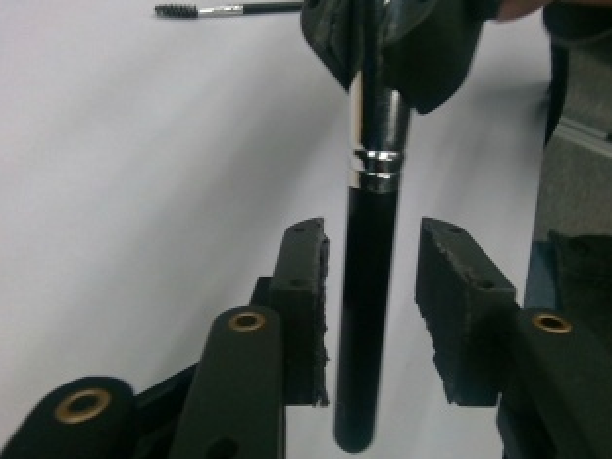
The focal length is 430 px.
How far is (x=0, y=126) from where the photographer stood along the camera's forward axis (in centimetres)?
22.4

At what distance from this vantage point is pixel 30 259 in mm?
188

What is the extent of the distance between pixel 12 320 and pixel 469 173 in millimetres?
230

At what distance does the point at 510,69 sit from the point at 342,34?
26.3 cm

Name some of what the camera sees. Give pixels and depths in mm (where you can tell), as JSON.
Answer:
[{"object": "makeup brush", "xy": [365, 287], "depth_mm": 98}, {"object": "spoolie", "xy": [226, 10]}]

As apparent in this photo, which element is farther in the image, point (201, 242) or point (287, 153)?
point (287, 153)

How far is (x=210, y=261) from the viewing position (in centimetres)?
19.6

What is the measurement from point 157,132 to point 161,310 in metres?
0.10

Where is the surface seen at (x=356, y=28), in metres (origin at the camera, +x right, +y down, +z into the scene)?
(0.010, -0.040, 0.083)

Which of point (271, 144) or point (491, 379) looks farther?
point (271, 144)

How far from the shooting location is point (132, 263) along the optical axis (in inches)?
7.54

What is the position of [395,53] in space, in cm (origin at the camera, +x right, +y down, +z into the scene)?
(1.5, -2.9, 6.8)

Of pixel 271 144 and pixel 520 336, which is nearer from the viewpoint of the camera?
pixel 520 336

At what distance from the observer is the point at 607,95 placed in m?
1.39

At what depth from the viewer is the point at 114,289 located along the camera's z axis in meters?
0.18

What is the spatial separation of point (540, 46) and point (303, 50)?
7.46 inches

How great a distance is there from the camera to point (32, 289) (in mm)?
182

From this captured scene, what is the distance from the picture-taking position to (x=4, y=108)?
23.1cm
